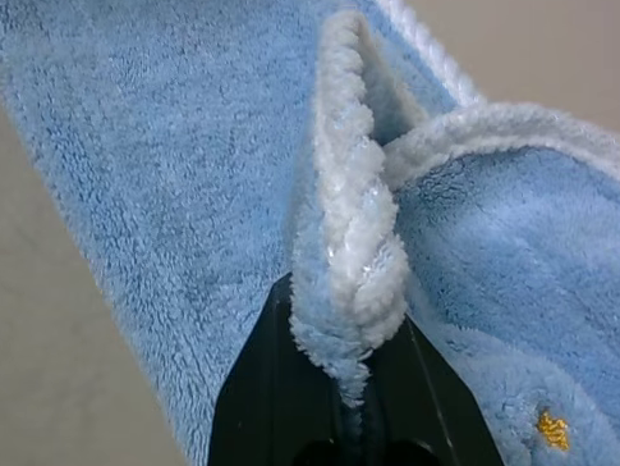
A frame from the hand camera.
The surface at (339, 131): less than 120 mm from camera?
Yes
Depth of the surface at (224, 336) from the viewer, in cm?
About 9.7 cm.
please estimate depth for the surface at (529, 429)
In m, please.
Somewhere near 0.084 m.
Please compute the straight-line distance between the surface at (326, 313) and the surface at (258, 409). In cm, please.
Roughly 1.4 cm.
